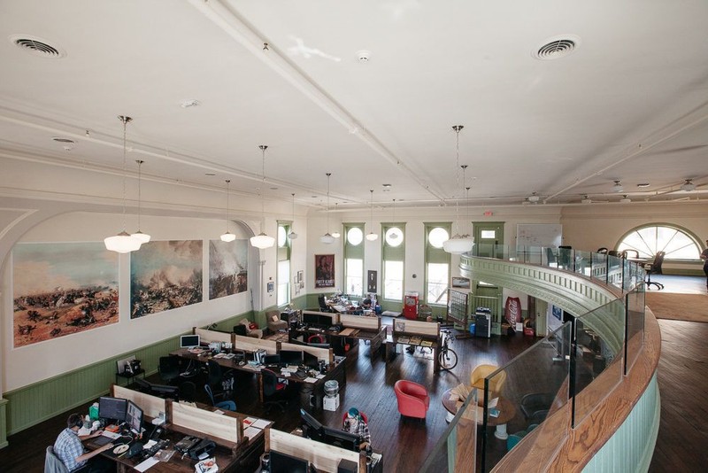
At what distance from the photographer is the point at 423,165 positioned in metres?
6.98

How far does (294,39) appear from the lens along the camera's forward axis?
2500mm

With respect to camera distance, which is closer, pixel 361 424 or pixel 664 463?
pixel 664 463

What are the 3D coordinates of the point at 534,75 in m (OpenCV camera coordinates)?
(1.76, -1.56, 3.05)

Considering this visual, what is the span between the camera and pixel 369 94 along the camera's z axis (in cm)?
348

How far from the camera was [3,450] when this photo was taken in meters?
6.21

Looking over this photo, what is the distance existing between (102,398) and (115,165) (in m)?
4.78

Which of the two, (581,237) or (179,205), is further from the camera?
(581,237)

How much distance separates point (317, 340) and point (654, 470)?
9.42 meters

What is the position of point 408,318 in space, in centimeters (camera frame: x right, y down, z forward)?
(283, 425, 1628)

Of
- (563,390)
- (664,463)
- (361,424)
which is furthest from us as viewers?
(361,424)

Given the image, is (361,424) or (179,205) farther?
(179,205)

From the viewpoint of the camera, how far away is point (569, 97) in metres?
3.56

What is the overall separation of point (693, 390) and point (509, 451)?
12.6 feet

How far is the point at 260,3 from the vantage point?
83.1 inches

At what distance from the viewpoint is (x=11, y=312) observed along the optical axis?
6.64 metres

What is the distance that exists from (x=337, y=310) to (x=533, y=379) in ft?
44.3

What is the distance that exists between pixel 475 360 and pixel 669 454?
361 inches

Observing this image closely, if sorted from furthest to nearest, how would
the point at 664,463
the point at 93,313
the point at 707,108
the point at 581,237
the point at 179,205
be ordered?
the point at 581,237, the point at 179,205, the point at 93,313, the point at 707,108, the point at 664,463

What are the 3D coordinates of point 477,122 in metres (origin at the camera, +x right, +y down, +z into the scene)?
(1.72, -1.58, 4.36)

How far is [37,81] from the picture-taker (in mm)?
3186

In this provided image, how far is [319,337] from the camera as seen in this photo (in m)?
11.2

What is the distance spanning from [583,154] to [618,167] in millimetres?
1663
